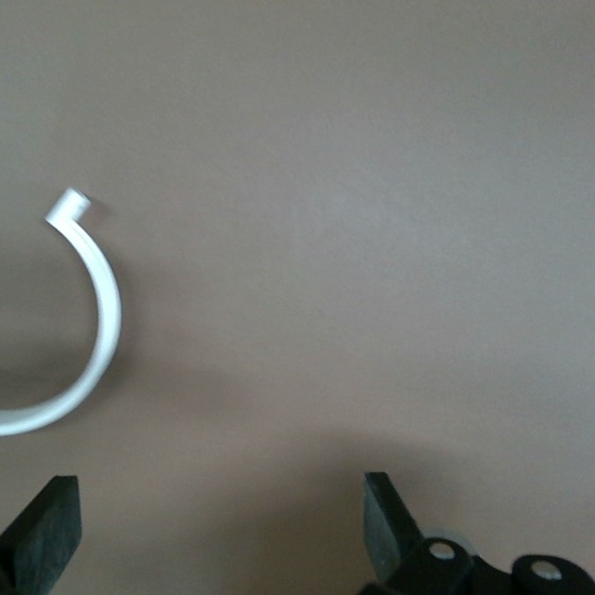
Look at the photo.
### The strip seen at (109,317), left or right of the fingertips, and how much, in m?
0.086 meters left.

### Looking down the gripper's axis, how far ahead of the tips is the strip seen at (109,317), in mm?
157 millimeters.

